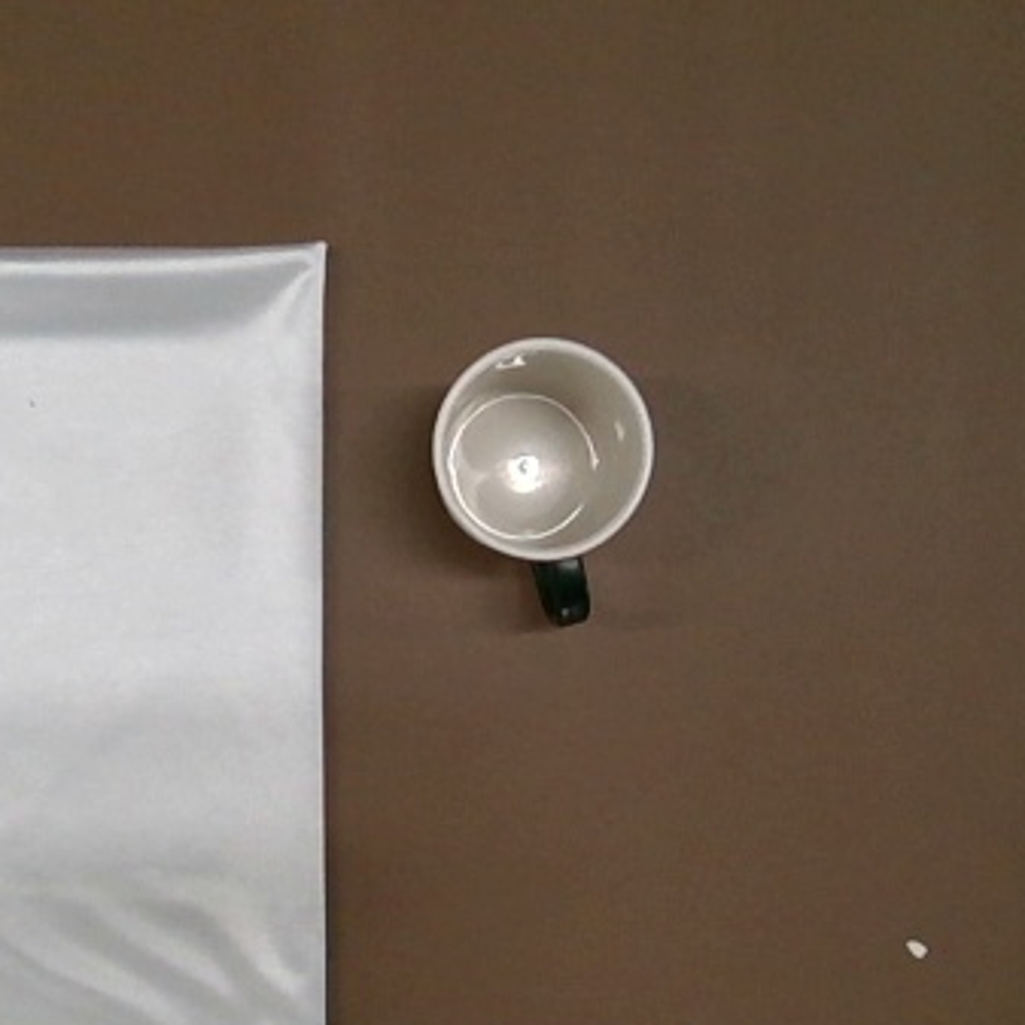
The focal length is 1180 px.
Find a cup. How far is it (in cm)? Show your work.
Location: (542, 439)
Edge pixels: (498, 548), (588, 348)
Apparent span = sqrt((588 - 498)^2 + (548 - 348)^2) = 219 px
True span: about 10.7 cm
Distance from the camera = focal length * true span / apparent span = 1180 * 10.7 / 219 = 57.7 cm
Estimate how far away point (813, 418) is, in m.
0.588
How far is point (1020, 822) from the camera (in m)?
0.593
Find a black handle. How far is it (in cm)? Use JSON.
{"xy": [564, 582], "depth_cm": 57.6}
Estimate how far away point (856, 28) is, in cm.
57.8
